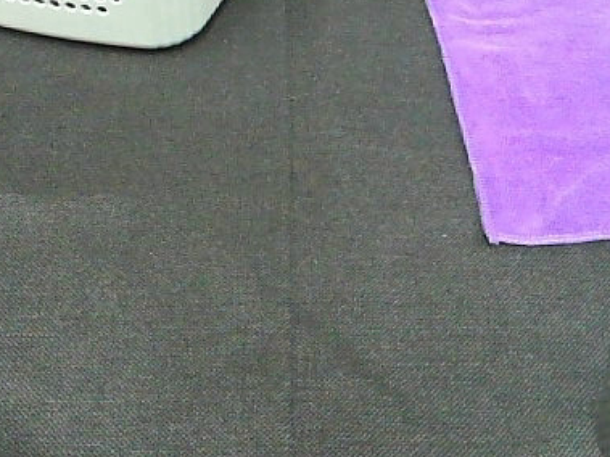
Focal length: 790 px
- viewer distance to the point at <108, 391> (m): 0.388
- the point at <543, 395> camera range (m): 0.396
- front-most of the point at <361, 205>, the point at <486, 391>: point at <486, 391>
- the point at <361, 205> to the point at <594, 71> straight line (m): 0.197
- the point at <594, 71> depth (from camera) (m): 0.529
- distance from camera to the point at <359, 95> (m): 0.511
